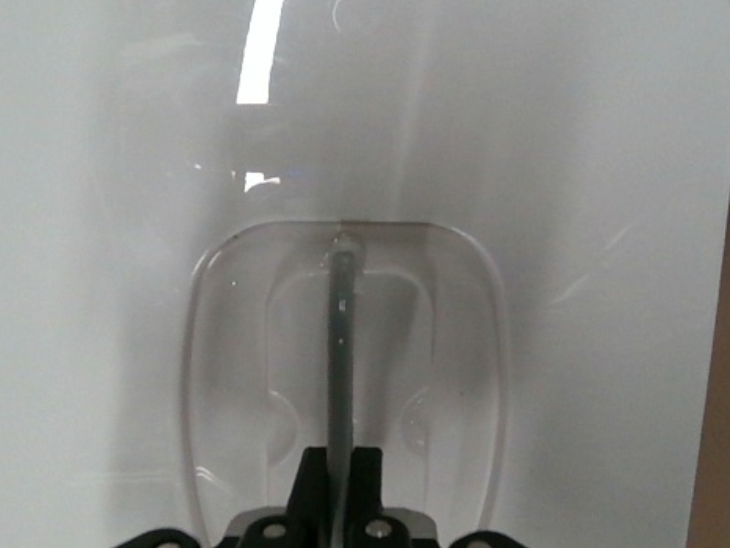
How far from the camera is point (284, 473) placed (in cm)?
21.7

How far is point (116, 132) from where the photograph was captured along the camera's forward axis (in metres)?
0.197

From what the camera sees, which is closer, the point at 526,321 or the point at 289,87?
the point at 289,87

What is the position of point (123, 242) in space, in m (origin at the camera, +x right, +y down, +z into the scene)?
(-0.080, -0.011, 0.204)

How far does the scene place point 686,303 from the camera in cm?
22.4

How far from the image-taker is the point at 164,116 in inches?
7.85

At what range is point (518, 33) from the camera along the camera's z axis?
20.3cm

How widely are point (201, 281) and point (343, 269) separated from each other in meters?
0.050

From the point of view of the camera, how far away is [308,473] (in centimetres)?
14.7

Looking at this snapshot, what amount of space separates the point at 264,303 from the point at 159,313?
0.117 feet

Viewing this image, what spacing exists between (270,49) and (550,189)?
0.109 meters

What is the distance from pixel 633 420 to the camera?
9.02 inches

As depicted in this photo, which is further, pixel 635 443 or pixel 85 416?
pixel 635 443

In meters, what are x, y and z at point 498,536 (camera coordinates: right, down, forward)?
(0.025, 0.049, 0.115)

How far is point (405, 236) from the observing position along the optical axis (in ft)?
0.722

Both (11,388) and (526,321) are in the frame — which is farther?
(526,321)

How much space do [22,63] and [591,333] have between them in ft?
0.693

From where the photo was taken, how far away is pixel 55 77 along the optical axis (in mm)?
189

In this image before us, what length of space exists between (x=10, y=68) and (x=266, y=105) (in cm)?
7.7

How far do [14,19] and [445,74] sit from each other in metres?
0.135

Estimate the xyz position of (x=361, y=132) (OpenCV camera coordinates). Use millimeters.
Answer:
(-1, -49, 208)
